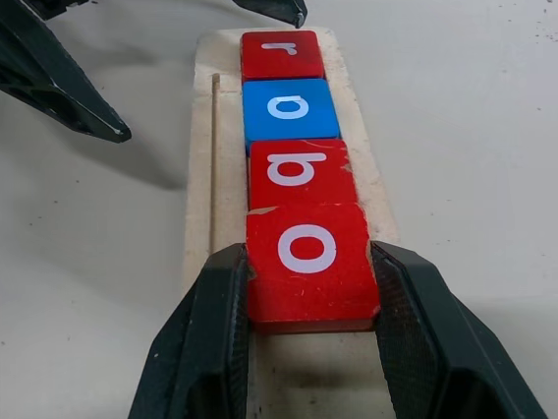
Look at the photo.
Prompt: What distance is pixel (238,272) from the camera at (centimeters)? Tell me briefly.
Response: In camera coordinates, pixel (238,272) has a depth of 7.9 cm.

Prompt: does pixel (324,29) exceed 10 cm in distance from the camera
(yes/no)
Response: yes

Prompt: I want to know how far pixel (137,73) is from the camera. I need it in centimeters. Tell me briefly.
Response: Pixel (137,73) sits 15.8 cm from the camera.

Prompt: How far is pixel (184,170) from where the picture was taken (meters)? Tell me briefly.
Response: From the viewpoint of this photo, pixel (184,170) is 0.129 m away.

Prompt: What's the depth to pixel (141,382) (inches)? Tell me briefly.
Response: From the lens, pixel (141,382) is about 2.3 in away.

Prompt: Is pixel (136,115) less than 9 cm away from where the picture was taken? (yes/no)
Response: no

